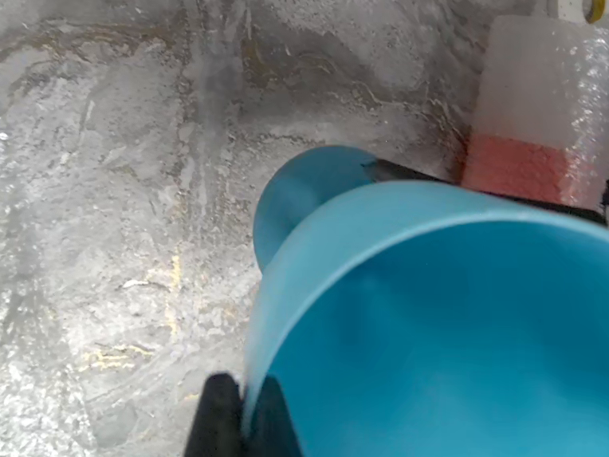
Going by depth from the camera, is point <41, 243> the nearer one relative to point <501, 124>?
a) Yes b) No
a
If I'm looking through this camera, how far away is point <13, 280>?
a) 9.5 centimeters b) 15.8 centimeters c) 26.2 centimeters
c
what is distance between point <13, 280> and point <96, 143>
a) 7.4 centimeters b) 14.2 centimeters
a
